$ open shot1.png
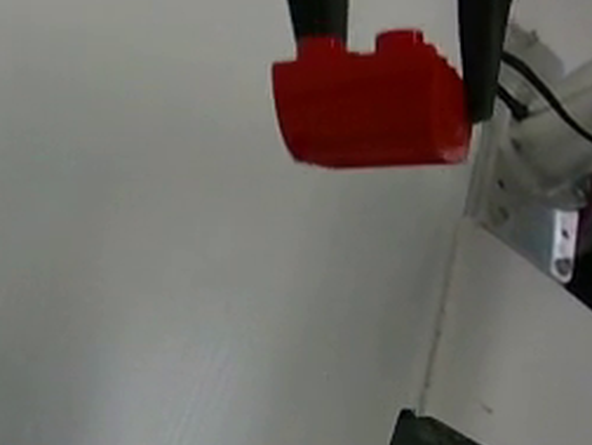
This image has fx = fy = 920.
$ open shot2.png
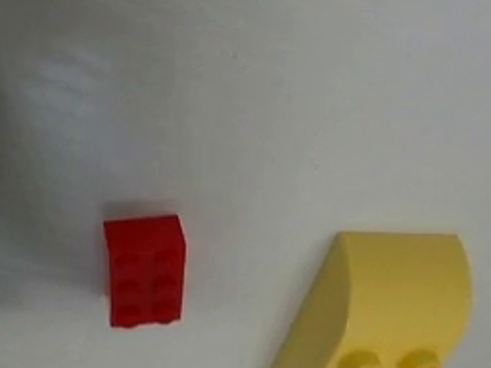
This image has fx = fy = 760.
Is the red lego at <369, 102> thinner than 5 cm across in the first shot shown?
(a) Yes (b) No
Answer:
(a) Yes
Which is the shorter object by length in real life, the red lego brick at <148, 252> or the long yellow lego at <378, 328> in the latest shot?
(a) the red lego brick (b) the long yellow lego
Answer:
(a) the red lego brick
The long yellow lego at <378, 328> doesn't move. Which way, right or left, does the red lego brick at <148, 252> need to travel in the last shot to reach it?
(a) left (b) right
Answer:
(b) right
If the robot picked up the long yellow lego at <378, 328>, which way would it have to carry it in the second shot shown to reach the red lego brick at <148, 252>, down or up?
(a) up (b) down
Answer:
(a) up
